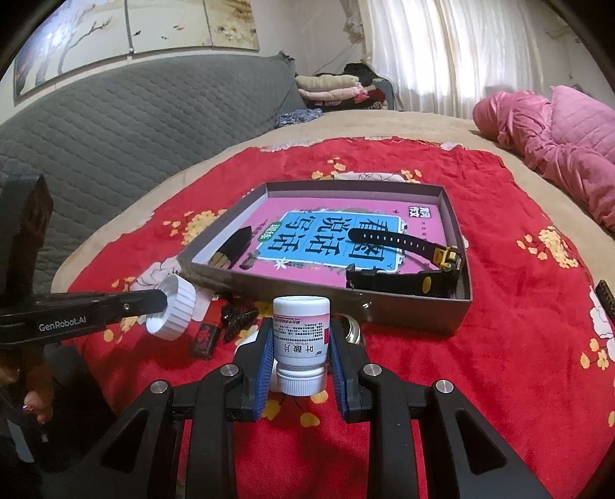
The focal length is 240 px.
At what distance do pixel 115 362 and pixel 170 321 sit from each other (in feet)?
0.46

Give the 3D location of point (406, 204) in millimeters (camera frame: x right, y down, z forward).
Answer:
(154, -88, 321)

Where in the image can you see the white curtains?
(453, 53)

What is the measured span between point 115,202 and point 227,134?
2.109 ft

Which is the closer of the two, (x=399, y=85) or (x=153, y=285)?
(x=153, y=285)

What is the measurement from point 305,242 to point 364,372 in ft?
0.72

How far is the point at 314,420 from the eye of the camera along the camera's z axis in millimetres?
131

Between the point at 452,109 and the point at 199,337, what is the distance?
2948 millimetres

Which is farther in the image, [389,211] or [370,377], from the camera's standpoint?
[389,211]

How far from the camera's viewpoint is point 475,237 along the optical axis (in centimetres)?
23.6

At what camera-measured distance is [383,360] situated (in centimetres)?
16.0

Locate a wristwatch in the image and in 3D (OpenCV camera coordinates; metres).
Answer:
(410, 283), at (0.080, 0.015, 0.165)

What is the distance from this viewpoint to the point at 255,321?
0.713ft

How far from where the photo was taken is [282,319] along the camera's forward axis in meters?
0.10

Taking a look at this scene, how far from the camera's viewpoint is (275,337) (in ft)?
0.34

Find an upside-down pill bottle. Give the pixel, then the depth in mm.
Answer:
[301,334], 98 mm

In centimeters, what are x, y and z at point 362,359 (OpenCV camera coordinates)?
(2.4, 3.8, 8.6)

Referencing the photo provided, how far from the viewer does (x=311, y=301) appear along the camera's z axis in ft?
0.33

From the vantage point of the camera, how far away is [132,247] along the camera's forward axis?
35.4 centimetres

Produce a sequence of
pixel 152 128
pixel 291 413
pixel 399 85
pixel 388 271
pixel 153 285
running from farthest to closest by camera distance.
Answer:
pixel 399 85 > pixel 152 128 > pixel 153 285 > pixel 388 271 > pixel 291 413
